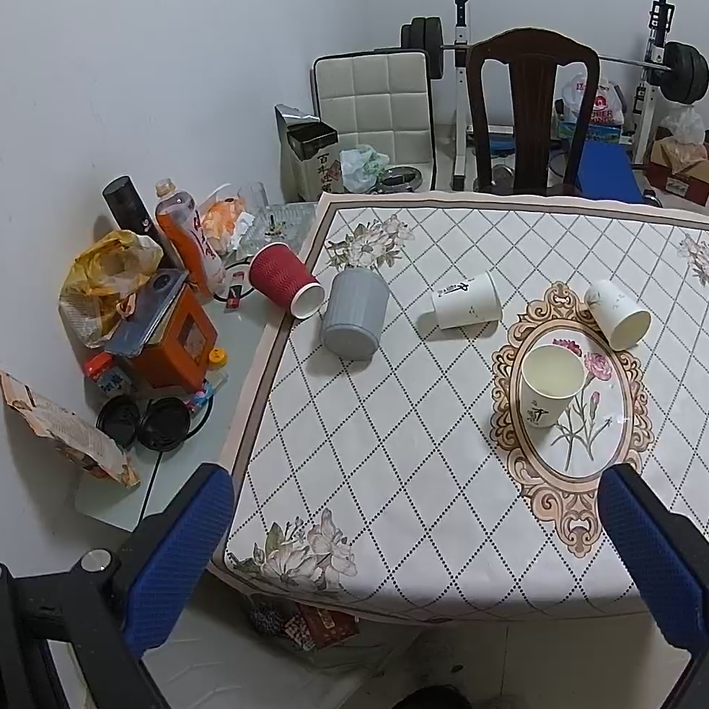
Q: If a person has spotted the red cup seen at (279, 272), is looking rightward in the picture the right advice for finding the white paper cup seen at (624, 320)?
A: yes
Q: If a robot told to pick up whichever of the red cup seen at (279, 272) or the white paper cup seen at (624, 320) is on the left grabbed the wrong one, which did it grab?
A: the white paper cup
